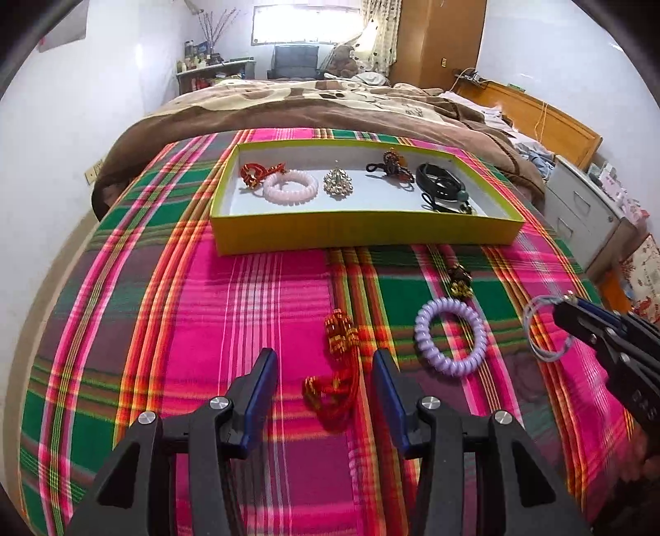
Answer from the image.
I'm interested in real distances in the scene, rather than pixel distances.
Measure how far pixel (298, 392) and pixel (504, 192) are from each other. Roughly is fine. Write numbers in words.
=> Forty centimetres
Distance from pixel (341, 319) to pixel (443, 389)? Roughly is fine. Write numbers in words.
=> Seven centimetres
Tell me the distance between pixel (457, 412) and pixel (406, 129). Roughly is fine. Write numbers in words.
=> Eighty-two centimetres
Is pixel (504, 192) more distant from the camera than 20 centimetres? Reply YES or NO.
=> YES
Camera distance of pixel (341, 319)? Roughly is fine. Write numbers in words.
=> Fourteen centimetres
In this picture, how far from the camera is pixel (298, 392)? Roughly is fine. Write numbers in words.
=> Twelve centimetres
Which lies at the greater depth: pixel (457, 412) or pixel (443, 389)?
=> Pixel (443, 389)
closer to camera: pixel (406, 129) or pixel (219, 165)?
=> Pixel (219, 165)
